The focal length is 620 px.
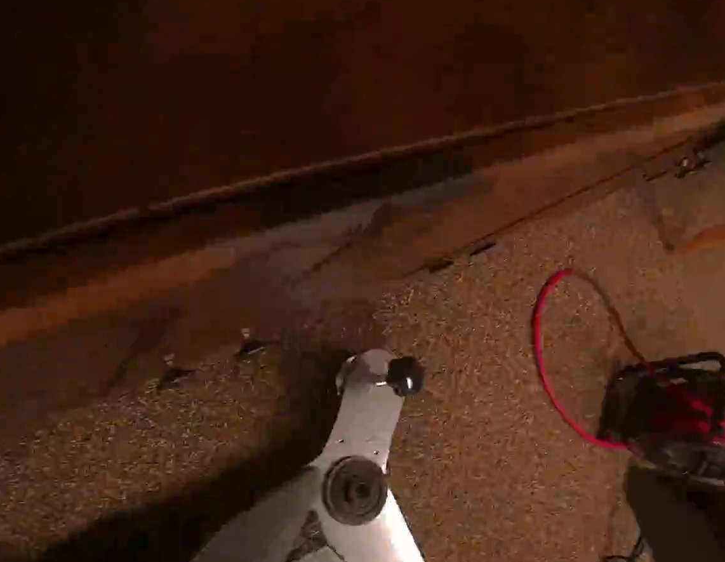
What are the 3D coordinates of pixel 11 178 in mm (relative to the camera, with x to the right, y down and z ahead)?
(-95, -28, 170)

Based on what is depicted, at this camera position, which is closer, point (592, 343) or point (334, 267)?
point (334, 267)

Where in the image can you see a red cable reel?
[699, 418]

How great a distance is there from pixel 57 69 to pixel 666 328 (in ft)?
4.919

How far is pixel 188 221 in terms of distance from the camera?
19.6 cm

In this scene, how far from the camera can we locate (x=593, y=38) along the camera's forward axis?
0.300 metres

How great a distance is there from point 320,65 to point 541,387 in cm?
108.5

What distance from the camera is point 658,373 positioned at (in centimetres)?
120.8

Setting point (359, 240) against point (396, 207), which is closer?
point (396, 207)

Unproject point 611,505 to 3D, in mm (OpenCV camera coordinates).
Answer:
(520, 478, 1215)

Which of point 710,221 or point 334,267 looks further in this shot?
point 710,221

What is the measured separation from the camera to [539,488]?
114.0 centimetres

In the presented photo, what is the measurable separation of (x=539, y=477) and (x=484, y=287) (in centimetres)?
38.9

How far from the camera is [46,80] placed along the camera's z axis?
0.589 ft

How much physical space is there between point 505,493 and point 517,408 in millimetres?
165

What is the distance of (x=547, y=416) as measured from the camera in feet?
3.901

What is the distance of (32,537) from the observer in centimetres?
78.6

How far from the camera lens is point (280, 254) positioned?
8.79 inches
